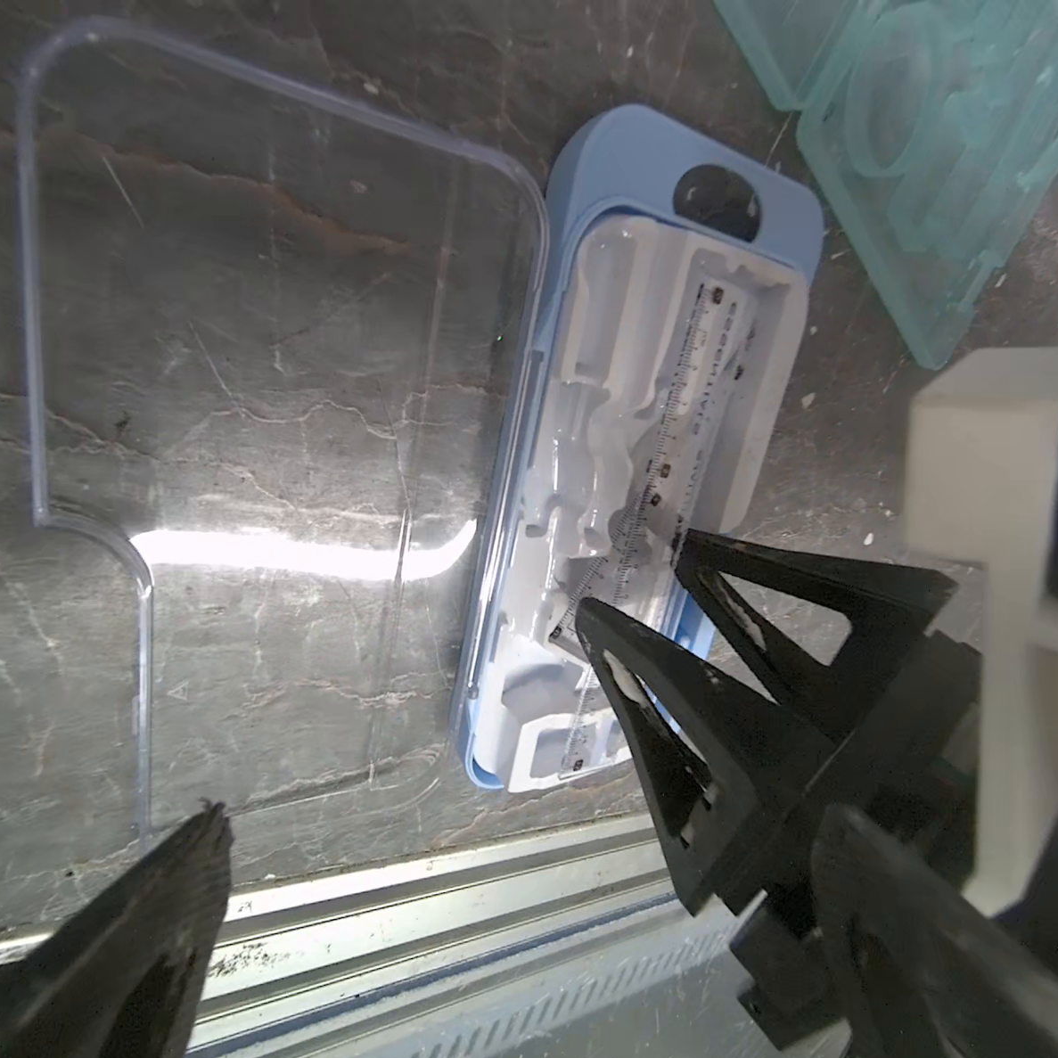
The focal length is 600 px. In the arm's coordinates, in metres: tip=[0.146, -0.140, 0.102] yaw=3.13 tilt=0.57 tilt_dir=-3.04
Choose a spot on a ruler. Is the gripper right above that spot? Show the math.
Ruler: pixel (628, 577)
Going straight down, the gripper lands at: (347, 589)
Gap right in the image: about 0.087 m
Gap up in the image: about -0.012 m (measured parallel to the ground, though from here the point appears above the landing spot)
Image right, in the arm's axes = (cos(yaw), sin(yaw)) = (cos(3.13), sin(3.13)) = (-1.000, 0.012)
Image up, in the arm's axes = (-sin(yaw), cos(yaw)) = (-0.012, -1.000)
Move = gap right * image right + gap up * image up = 0.087 * (-1.000, 0.012) + (-0.012) * (-0.012, -1.000) = (-0.087, 0.013) m
New position = tip + move = (0.146, -0.140) + (-0.087, 0.013) = (0.059, -0.127) m
Length of the move = sqrt((-0.087)^2 + 0.013^2) = 0.088 m
Lined up (within 0.02 m)? 0.088 >= 0.02, so no
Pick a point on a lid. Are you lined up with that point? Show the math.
Lid: pixel (284, 254)
Going straight down, the gripper lands at: (347, 589)
Gap right in the image: about -0.004 m
Gap up in the image: about 0.081 m
Image right, in the arm's axes = (cos(yaw), sin(yaw)) = (cos(3.13), sin(3.13)) = (-1.000, 0.012)
Image up, in the arm's axes = (-sin(yaw), cos(yaw)) = (-0.012, -1.000)
Move = gap right * image right + gap up * image up = -0.004 * (-1.000, 0.012) + 0.081 * (-0.012, -1.000) = (0.003, -0.081) m
New position = tip + move = (0.146, -0.140) + (0.003, -0.081) = (0.149, -0.221) m
Length of the move = sqrt(0.003^2 + (-0.081)^2) = 0.081 m
Lined up (within 0.02 m)? 0.081 >= 0.02, so no
